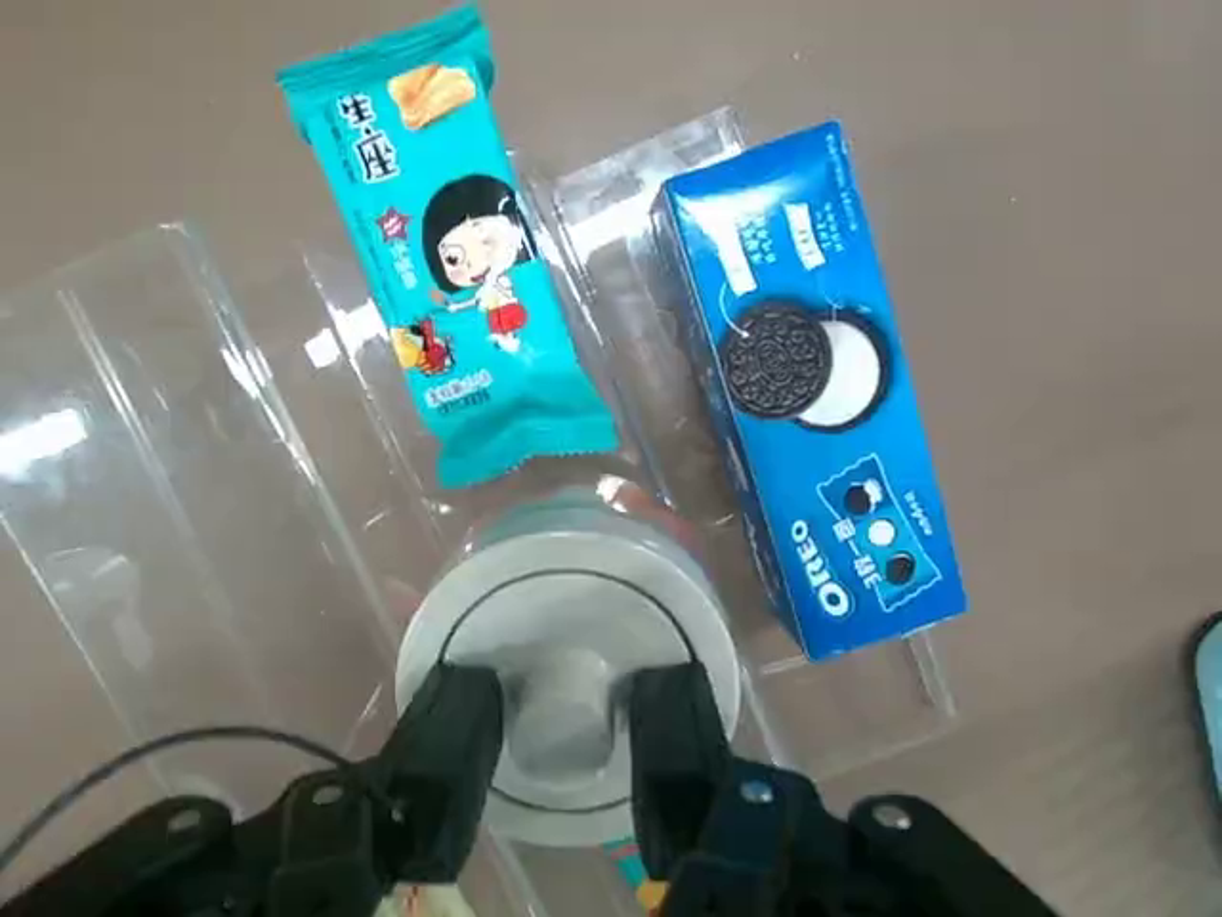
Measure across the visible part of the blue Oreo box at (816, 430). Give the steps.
Actual span ≈ 17.2 cm
Edges: (740, 156), (874, 640)
Span in the image = √((874 − 740)² + (640 − 156)²) = 502 px
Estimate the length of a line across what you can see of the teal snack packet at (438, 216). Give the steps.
Actual span ≈ 11.9 cm
Edges: (377, 41), (523, 459)
Span in the image = √((523 − 377)² + (459 − 41)²) = 443 px
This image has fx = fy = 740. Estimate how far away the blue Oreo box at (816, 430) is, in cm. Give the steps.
Distance from the camera = focal length × actual span / span in the image = 740 × 17.2 / 502 = 25.4 cm
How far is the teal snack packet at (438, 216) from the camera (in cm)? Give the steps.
Distance from the camera = focal length × actual span / span in the image = 740 × 11.9 / 443 = 19.9 cm
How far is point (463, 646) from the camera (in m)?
0.160
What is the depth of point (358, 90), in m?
0.192
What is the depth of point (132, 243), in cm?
30.8
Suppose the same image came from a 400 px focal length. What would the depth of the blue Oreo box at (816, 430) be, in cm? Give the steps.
Distance from the camera = focal length × actual span / span in the image = 400 × 17.2 / 502 = 13.7 cm
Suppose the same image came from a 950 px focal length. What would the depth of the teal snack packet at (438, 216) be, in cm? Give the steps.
Distance from the camera = focal length × actual span / span in the image = 950 × 11.9 / 443 = 25.5 cm
